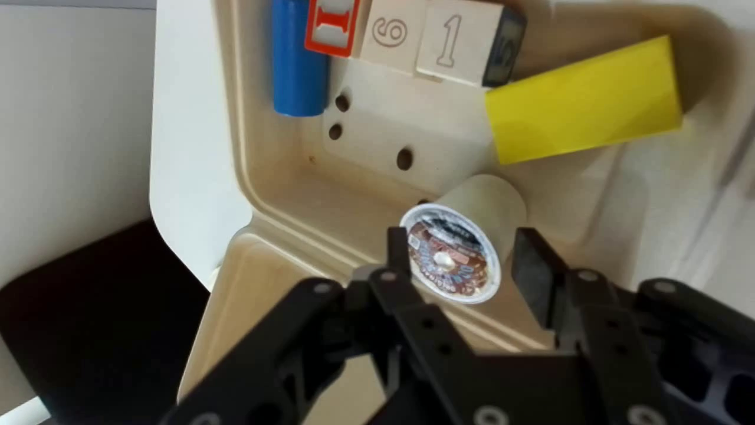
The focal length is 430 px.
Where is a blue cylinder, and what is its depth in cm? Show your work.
Pixel: (299, 65)
Edges: (272, 58), (328, 57)
Size in the image = √((328 - 272)² + (58 - 57)²) = 56 px
Physical size ≈ 3.0 cm
Distance = focal length · physical size / size in the image = 430 · 3.0 / 56 = 23.0 cm
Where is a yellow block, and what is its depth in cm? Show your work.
Pixel: (601, 102)
Edges: (575, 63), (596, 146)
Size in the image = √((596 - 575)² + (146 - 63)²) = 86 px
Physical size ≈ 3.0 cm
Distance = focal length · physical size / size in the image = 430 · 3.0 / 86 = 15.0 cm
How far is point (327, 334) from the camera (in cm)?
11.5
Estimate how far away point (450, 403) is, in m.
0.07
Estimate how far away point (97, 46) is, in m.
0.71
